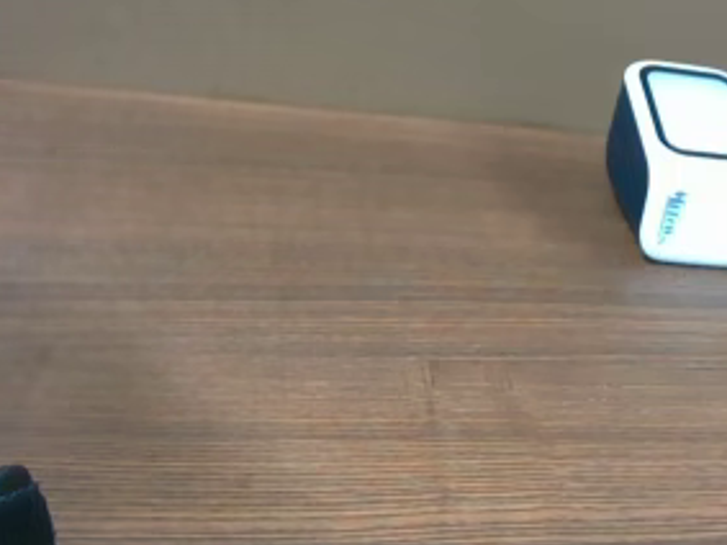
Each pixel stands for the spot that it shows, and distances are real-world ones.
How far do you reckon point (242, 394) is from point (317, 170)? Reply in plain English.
Around 20.5 cm.

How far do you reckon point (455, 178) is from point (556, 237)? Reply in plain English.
Around 8.5 cm.

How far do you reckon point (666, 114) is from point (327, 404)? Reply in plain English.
Around 27.9 cm.

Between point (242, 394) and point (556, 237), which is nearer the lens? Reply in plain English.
Point (242, 394), by the look of it.

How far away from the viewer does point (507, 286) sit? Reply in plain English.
45.3 cm.

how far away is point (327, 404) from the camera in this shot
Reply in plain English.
Estimated at 36.8 cm.

